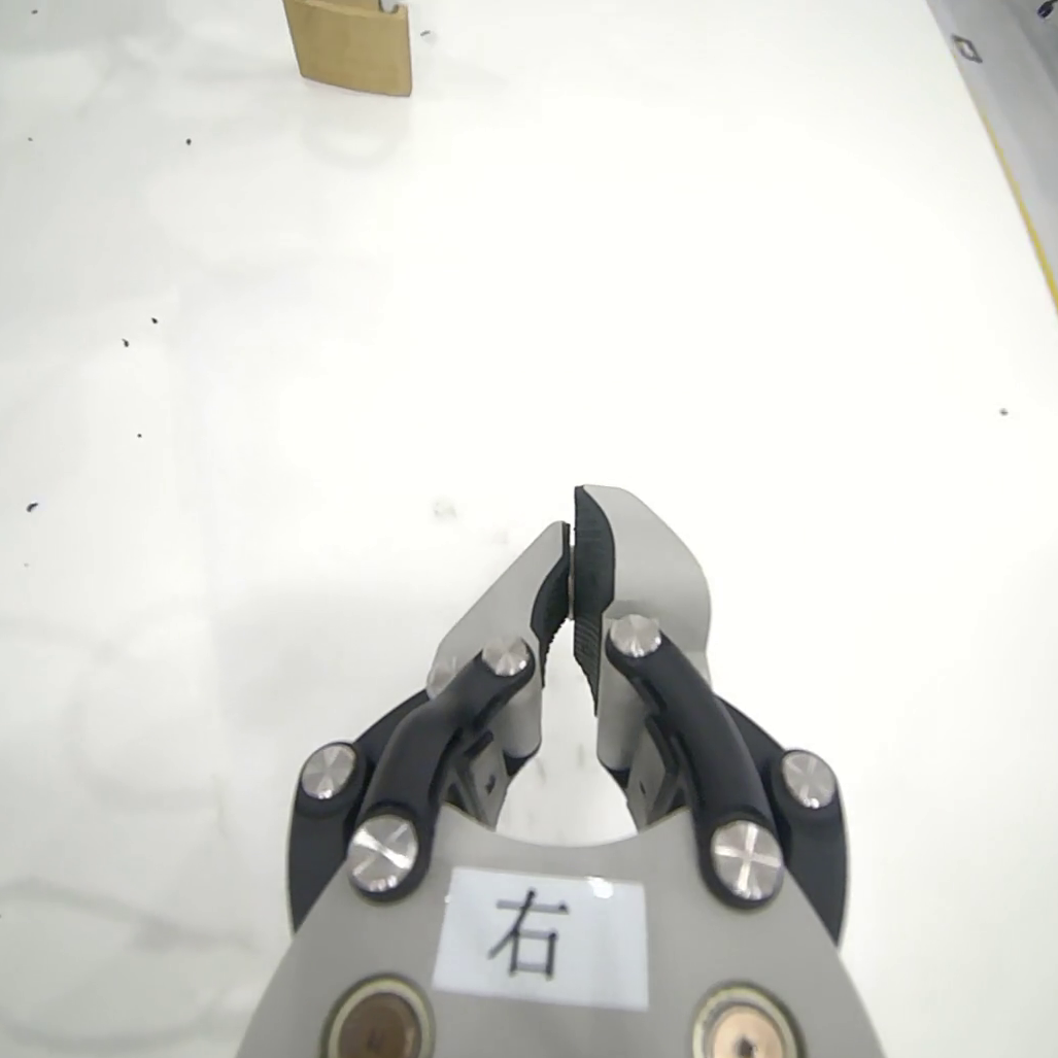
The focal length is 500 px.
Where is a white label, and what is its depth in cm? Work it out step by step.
Pixel: (516, 934)
Edge pixels: (442, 930), (647, 946)
Span in the image = √((647 − 442)² + (946 − 930)²) = 206 px
Actual span ≈ 2.2 cm
Distance = focal length × actual span / span in the image = 500 × 2.2 / 206 = 5.3 cm
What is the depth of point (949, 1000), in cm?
17.1
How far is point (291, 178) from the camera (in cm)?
18.4
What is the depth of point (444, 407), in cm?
17.8
